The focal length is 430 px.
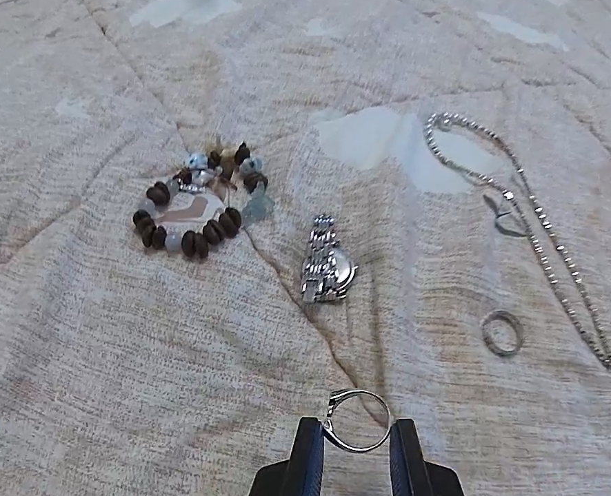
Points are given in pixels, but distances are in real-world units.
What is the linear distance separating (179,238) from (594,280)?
20.8 centimetres

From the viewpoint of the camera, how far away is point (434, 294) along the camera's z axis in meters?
0.18

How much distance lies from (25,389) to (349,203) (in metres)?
0.17

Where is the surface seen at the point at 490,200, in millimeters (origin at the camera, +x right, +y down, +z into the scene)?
(98, -28, 212)

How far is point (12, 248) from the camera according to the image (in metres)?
0.17

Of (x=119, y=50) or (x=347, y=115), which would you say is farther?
(x=119, y=50)

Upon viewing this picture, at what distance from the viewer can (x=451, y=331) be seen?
167 mm

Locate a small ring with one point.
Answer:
(358,419)

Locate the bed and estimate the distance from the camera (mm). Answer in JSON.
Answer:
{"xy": [2, 336], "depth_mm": 149}

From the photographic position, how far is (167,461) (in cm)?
13.7

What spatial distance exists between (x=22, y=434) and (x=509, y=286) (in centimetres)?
22.5

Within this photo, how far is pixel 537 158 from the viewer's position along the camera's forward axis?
24.3cm

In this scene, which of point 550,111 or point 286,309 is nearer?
point 286,309

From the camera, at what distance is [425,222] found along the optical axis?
19.7 centimetres

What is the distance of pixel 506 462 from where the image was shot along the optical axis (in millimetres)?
136

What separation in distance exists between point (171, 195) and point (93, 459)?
0.393ft

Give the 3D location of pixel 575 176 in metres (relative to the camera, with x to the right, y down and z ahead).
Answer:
(0.175, -0.055, 0.238)

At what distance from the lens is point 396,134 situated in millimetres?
235

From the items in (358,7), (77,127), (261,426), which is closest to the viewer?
(261,426)
